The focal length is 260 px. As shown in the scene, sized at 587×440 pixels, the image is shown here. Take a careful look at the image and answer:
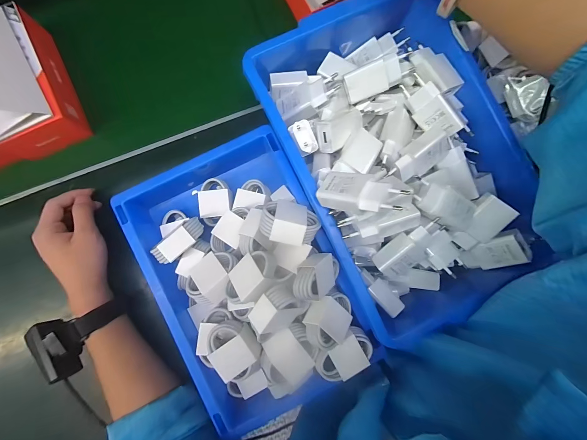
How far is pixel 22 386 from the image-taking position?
36.0cm

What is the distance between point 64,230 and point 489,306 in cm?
47.4

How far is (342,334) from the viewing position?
0.931 feet

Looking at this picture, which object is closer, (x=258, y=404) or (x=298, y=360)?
(x=298, y=360)

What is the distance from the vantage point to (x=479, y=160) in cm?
33.8

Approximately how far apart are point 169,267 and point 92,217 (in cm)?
12.4

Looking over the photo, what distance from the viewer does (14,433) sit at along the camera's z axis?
1.153 feet

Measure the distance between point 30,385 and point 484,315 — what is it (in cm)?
57.9

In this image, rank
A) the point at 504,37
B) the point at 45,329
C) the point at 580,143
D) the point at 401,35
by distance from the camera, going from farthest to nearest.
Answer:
the point at 401,35
the point at 45,329
the point at 504,37
the point at 580,143

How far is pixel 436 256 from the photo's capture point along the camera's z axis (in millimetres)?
301

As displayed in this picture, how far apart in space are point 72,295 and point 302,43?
0.421 meters

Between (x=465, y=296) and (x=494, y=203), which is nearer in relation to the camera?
(x=494, y=203)

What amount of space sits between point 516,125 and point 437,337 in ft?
0.908

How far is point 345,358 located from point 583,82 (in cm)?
32.3

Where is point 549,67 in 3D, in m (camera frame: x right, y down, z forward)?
(0.232, -0.138, 0.237)

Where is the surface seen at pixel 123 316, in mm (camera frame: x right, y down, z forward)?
(-222, 126, 341)

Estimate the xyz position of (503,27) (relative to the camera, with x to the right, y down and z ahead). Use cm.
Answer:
(21.0, -19.2, 26.1)

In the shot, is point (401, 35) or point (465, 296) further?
point (401, 35)

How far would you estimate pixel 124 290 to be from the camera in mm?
349

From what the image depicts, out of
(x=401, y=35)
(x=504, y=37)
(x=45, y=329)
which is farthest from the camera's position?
(x=401, y=35)

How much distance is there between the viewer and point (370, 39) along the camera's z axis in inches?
13.96

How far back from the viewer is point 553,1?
0.227 metres

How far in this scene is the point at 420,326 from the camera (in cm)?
29.3
